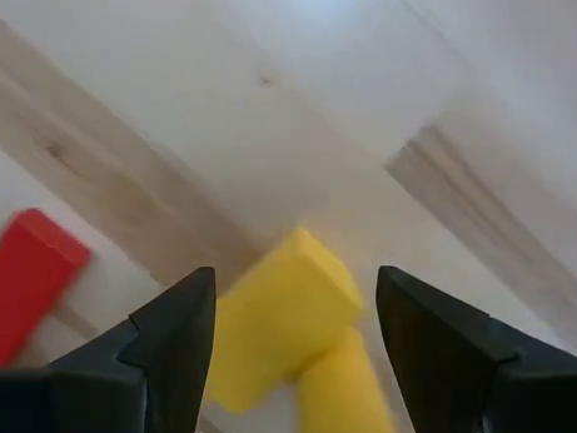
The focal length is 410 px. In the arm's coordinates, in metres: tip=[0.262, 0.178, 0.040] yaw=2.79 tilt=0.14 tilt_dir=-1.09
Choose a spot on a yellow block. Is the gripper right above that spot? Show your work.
Yellow block: pixel (291, 305)
Spot straight below the gripper: (296, 262)
Error right in the image ≈ -0.001 m
Error up in the image ≈ -0.014 m
Image right, in the arm's axes = (cos(yaw), sin(yaw)) = (cos(2.79), sin(2.79)) = (-0.939, 0.344)
Image up, in the arm's axes = (-sin(yaw), cos(yaw)) = (-0.344, -0.939)
Move = error right * image right + error up * image up = -0.001 * (-0.939, 0.344) + (-0.014) * (-0.344, -0.939) = (0.006, 0.013) m
New position = tip + move = (0.262, 0.178) + (0.006, 0.013) = (0.268, 0.191) m
Length of the move = sqrt(0.006^2 + 0.013^2) = 0.014 m
Lined up (within 0.02 m)? 0.014 < 0.02, so yes
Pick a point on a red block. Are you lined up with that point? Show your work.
Red block: pixel (38, 258)
Spot straight below the gripper: (296, 262)
Error right in the image ≈ -0.094 m
Error up in the image ≈ -0.007 m
Image right, in the arm's axes = (cos(yaw), sin(yaw)) = (cos(2.79), sin(2.79)) = (-0.939, 0.344)
Image up, in the arm's axes = (-sin(yaw), cos(yaw)) = (-0.344, -0.939)
Move = error right * image right + error up * image up = -0.094 * (-0.939, 0.344) + (-0.007) * (-0.344, -0.939) = (0.091, -0.026) m
New position = tip + move = (0.262, 0.178) + (0.091, -0.026) = (0.353, 0.152) m
Length of the move = sqrt(0.091^2 + (-0.026)^2) = 0.095 m
Lined up (within 0.02 m)? 0.095 >= 0.02, so no
